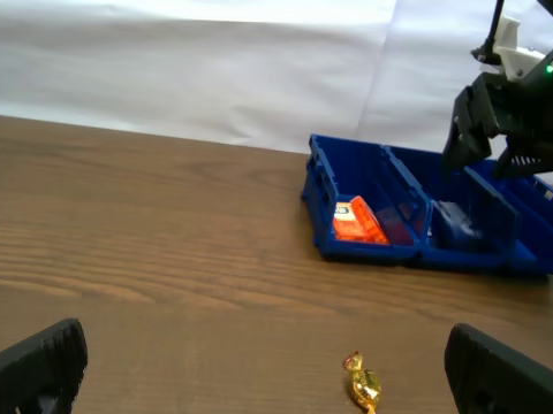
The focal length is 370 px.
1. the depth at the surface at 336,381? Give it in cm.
It's roughly 28.0 centimetres from the lens.
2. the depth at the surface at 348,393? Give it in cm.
It's roughly 27.3 centimetres from the lens.
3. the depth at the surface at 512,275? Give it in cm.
It's roughly 44.0 centimetres from the lens.
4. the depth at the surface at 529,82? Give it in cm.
It's roughly 30.4 centimetres from the lens.
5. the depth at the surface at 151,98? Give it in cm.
It's roughly 55.1 centimetres from the lens.
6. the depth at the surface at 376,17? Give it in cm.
It's roughly 51.0 centimetres from the lens.
